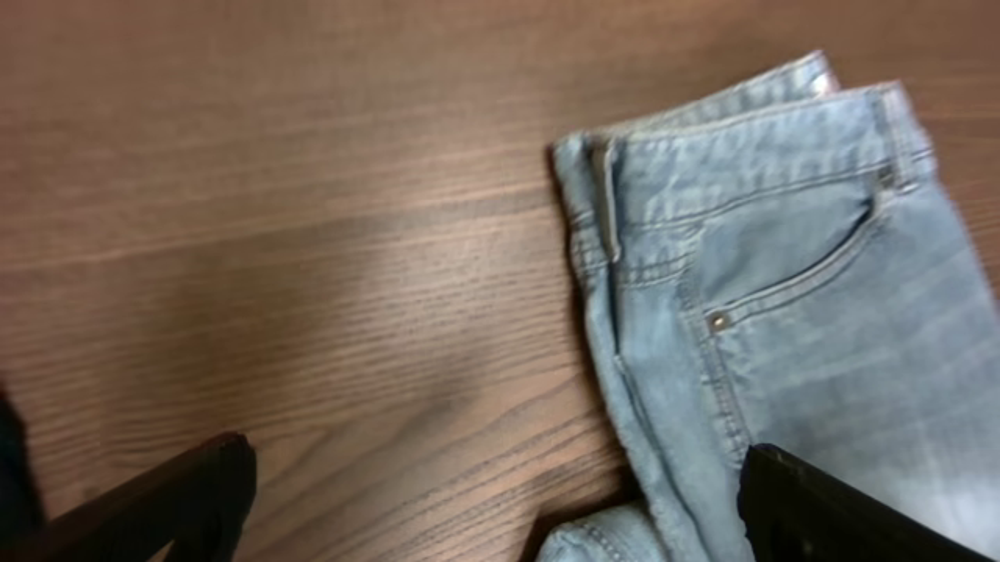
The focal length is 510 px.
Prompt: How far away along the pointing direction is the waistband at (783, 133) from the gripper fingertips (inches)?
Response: 6.5

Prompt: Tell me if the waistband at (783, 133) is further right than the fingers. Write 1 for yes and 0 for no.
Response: 1

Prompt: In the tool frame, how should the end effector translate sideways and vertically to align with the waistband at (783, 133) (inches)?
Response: right 5.1, up 1.3

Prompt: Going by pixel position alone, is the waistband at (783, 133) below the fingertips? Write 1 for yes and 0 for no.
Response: 0

